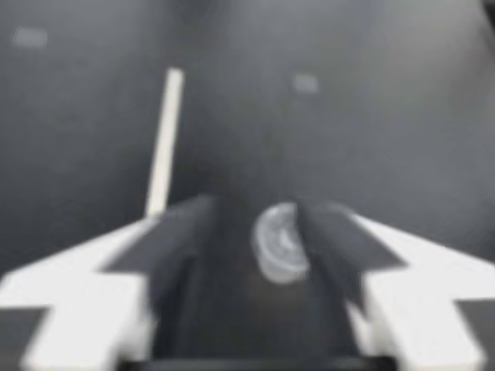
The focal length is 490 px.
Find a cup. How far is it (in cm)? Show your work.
Location: (280, 242)
Edges: (270, 206), (285, 283)
Size in pixels = √((285 − 270)² + (283 − 206)²) = 78 px
Actual size ≈ 4.5 cm
Distance = focal length × actual size ÷ size in pixels = 490 × 4.5 ÷ 78 = 28.3 cm
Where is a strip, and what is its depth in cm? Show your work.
Location: (164, 142)
Edges: (156, 141), (175, 144)
Size in pixels = √((175 − 156)² + (144 − 141)²) = 19 px
Actual size ≈ 1.2 cm
Distance = focal length × actual size ÷ size in pixels = 490 × 1.2 ÷ 19 = 30.9 cm
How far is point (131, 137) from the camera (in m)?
0.316
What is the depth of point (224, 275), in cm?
27.9
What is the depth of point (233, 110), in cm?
34.7
